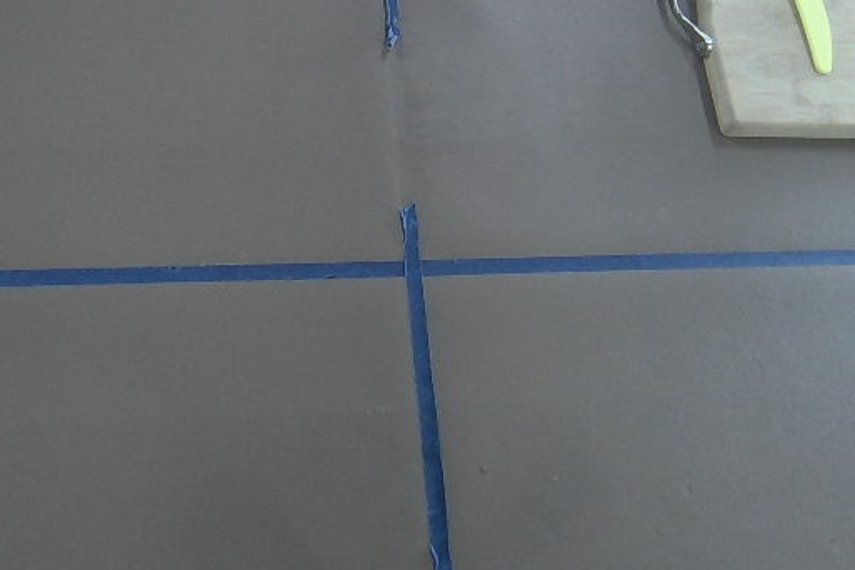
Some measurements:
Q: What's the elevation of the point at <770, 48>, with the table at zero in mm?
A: 16 millimeters.
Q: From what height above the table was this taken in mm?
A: 414 millimeters.
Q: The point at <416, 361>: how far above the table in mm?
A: 0 millimeters.
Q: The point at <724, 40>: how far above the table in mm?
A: 17 millimeters.
